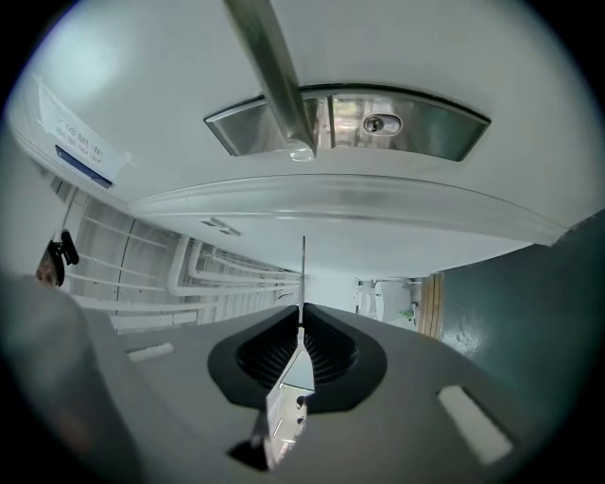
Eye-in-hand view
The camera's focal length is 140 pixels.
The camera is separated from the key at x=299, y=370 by 153.4 centimetres.
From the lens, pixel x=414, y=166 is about 15.4 centimetres away.
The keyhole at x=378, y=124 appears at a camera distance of 11.4 centimetres.
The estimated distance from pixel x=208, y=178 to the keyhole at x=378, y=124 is 30.4 centimetres.
